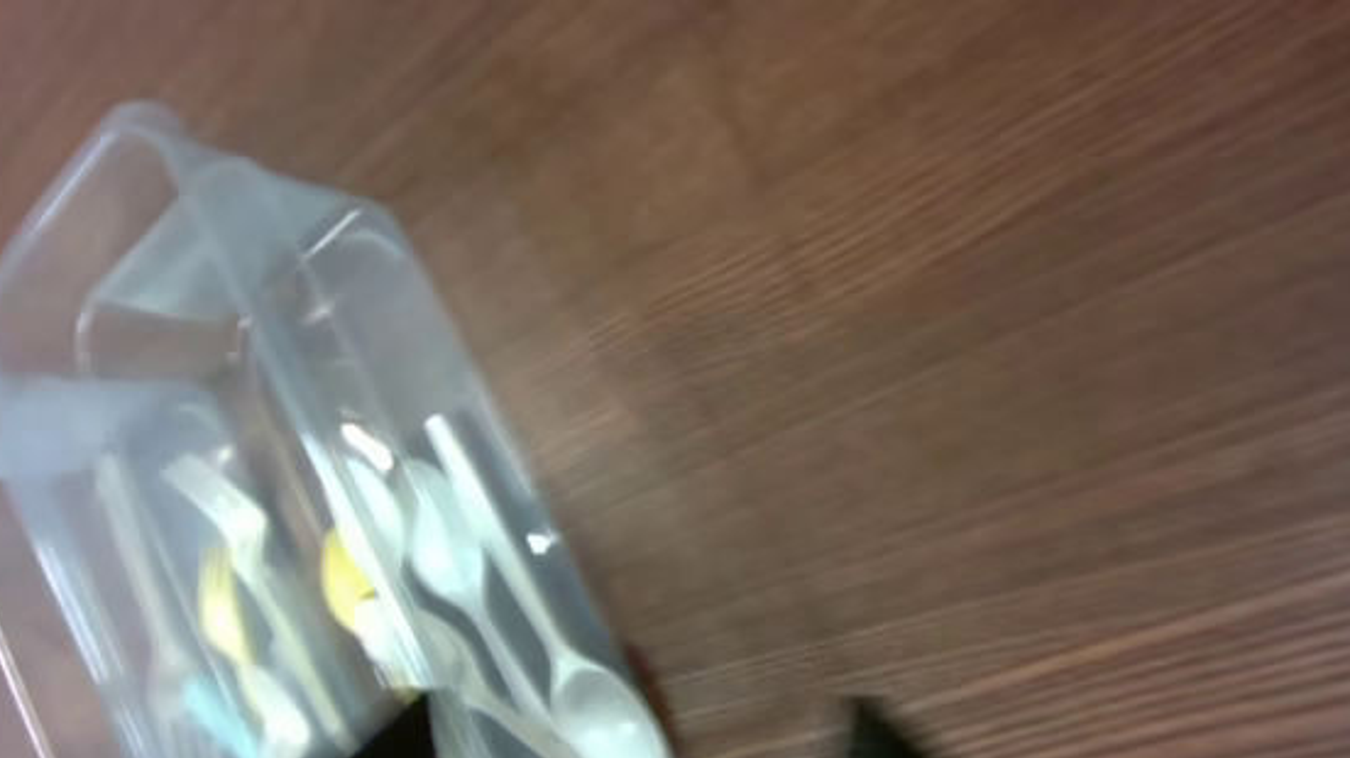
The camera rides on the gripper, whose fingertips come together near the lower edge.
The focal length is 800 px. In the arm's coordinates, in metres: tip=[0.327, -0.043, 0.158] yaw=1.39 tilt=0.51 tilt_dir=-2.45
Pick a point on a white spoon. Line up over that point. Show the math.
White spoon: pixel (602, 717)
Where the gripper would land: (858, 497)
Offset right in the picture ≈ -0.087 m
Offset up in the picture ≈ -0.086 m
Picture right, in the arm's axes = (cos(yaw), sin(yaw)) = (cos(1.39), sin(1.39)) = (0.180, 0.984)
Picture up, in the arm's axes = (-sin(yaw), cos(yaw)) = (-0.984, 0.180)
Move = offset right × picture right + offset up × picture up = -0.087 × (0.180, 0.984) + (-0.086) × (-0.984, 0.180) = (0.069, -0.101) m
New position = tip + move = (0.327, -0.043) + (0.069, -0.101) = (0.396, -0.144) m
Distance to move = √(0.069² + (-0.101)²) = 0.122 m
Already lined up (within 0.02 m)? 0.122 ≥ 0.02, so no
